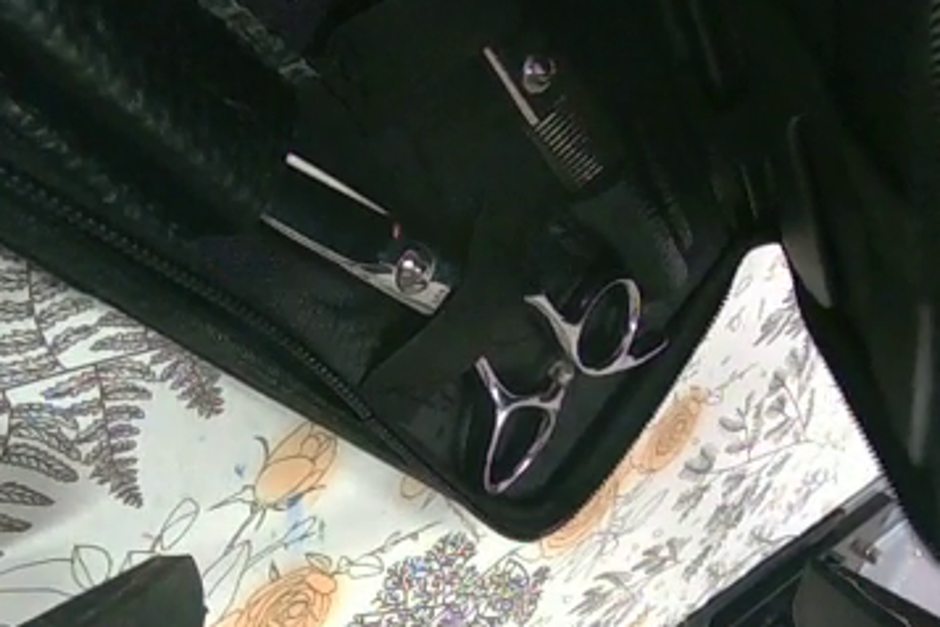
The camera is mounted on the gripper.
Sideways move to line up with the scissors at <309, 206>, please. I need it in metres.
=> Approximately 0.027 m to the left.
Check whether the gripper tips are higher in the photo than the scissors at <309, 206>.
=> No.
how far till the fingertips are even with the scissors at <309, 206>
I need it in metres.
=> The scissors at <309, 206>: 0.040 m.
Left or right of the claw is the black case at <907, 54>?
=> From what I can see, right.
